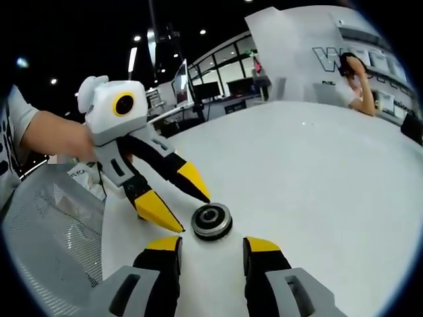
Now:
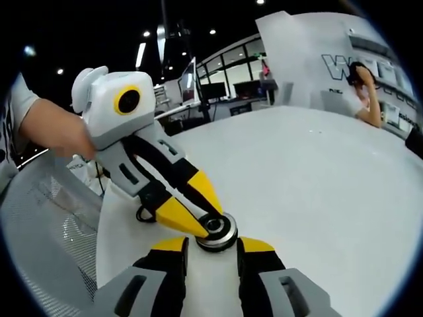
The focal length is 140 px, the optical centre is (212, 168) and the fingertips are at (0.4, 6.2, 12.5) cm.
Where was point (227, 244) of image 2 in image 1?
[223, 232]
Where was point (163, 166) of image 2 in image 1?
[156, 161]
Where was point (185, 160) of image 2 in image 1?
[175, 154]
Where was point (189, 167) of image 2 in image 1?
[178, 159]
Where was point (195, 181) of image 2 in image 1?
[184, 171]
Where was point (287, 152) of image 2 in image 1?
[279, 145]
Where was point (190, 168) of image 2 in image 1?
[178, 160]
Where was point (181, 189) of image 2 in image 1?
[172, 180]
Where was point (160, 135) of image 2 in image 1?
[153, 134]
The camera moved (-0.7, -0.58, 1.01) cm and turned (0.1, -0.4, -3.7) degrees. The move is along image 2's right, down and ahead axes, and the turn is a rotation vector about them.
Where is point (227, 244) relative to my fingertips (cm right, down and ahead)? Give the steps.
In image 1: (223, 232)
Lens distortion: too large to triangulate
Estimated depth ≈ 11.1 cm
Right of the camera ≈ 1.4 cm
Down from the camera ≈ 6.7 cm
From the fingertips = (right, down, depth) - fingertips = (1.4, 6.7, 11.1) - (0.4, 6.2, 12.5) = (1.0, 0.5, -1.4) cm
Between the fingers? yes
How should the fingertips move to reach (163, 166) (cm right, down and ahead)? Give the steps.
In image 1: (156, 161)
Lens distortion: small
Corrected for the turn = (156, 161) rotated by (-0.1, 0.4, 3.7) degrees = (158, 158)
Shift in y = 158 - 166 = -8 px, too small to triangulate
Estimated depth ≈ 13.9 cm
Right of the camera ≈ -5.1 cm
Down from the camera ≈ -0.2 cm
From the fingertips = (right, down, depth) - fingertips = (-5.1, -0.2, 13.9) - (0.4, 6.2, 12.5) = (-5.5, -6.4, 1.4) cm
Between the fingers? no
